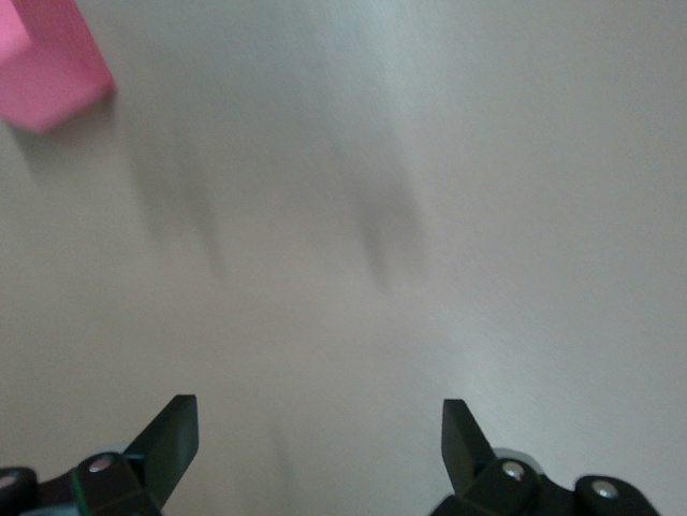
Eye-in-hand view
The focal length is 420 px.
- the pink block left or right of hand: left
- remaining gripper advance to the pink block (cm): 6.0
